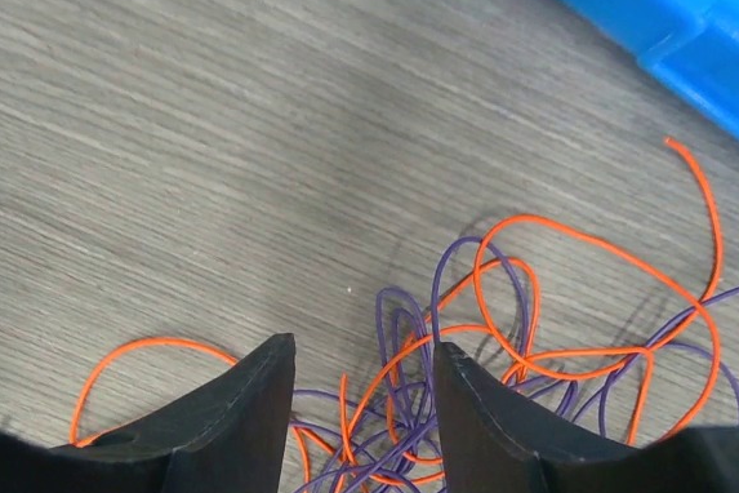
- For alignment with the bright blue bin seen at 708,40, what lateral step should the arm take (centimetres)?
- right by 8.9cm
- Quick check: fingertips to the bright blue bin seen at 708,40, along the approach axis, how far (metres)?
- approx. 0.050m
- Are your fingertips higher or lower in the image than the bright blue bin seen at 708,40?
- lower
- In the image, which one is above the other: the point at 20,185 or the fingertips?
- the point at 20,185
